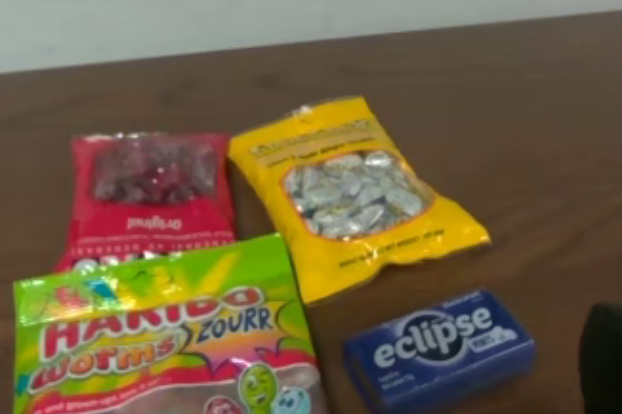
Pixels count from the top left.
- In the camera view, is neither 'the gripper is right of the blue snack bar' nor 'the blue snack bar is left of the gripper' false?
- no
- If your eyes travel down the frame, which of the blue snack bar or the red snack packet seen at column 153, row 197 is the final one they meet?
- the blue snack bar
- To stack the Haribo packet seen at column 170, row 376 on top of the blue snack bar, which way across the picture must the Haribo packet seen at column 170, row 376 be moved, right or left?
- right
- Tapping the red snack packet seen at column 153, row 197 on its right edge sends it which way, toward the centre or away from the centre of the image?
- away from the centre
